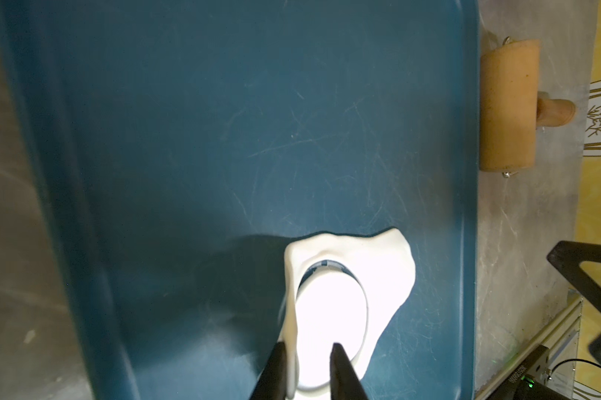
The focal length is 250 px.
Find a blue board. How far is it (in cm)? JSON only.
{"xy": [229, 127], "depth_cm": 11.4}
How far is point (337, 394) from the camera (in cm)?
7.7
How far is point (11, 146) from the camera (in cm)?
8.2
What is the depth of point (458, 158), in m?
0.213
